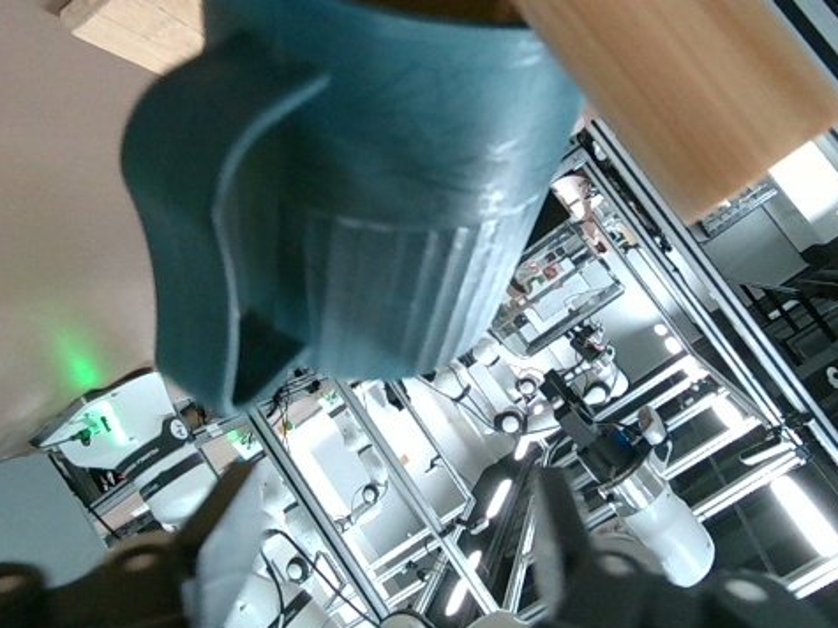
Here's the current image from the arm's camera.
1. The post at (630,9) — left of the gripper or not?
No.
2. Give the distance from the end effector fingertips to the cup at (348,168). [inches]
3.7 inches.
